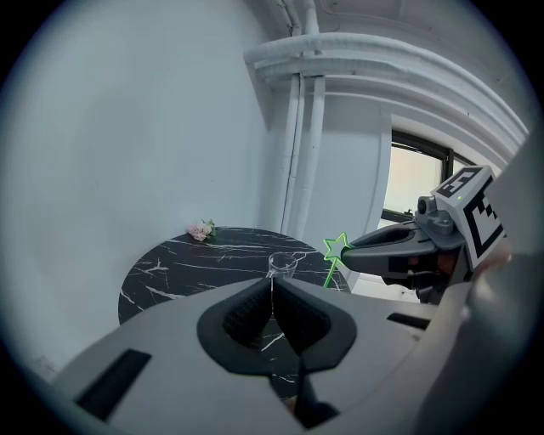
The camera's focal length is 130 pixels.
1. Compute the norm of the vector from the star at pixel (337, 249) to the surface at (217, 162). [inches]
I get 49.5 inches.
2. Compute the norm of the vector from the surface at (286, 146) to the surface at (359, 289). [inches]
I get 65.1 inches.
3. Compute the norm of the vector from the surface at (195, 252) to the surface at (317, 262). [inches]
I get 21.5 inches.
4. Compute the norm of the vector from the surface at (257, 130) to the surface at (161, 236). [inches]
I get 43.9 inches.
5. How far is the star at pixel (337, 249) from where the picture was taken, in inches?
I'd estimate 45.3 inches.
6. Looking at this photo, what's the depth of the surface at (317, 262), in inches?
Estimated at 21.3 inches.
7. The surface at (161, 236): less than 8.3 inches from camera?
No.
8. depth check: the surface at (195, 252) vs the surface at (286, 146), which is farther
My answer is the surface at (286, 146).
